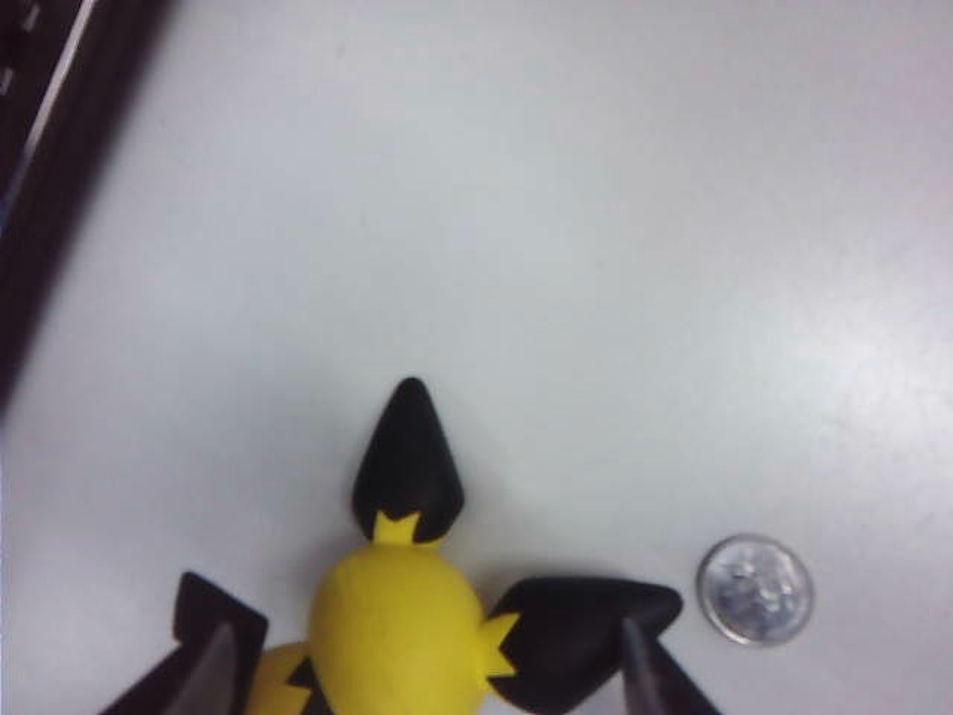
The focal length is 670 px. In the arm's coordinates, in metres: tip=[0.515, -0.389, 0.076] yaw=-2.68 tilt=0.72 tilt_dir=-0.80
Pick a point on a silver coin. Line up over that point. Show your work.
Silver coin: pixel (758, 590)
Spot straight below the gripper: (441, 618)
Error right in the picture ≈ 0.048 m
Error up in the picture ≈ 0.004 m
Picture right, in the arm's axes = (cos(yaw), sin(yaw)) = (cos(-2.68), sin(-2.68)) = (-0.895, -0.445)
Picture up, in the arm's axes = (-sin(yaw), cos(yaw)) = (0.445, -0.895)
Move = error right · picture right + error up · picture up = 0.048 · (-0.895, -0.445) + 0.004 · (0.445, -0.895) = (-0.041, -0.025) m
New position = tip + move = (0.515, -0.389) + (-0.041, -0.025) = (0.474, -0.414) m
Distance to move = √((-0.041)² + (-0.025)²) = 0.048 m
Lined up already (within 0.02 m)? 0.048 ≥ 0.02, so no
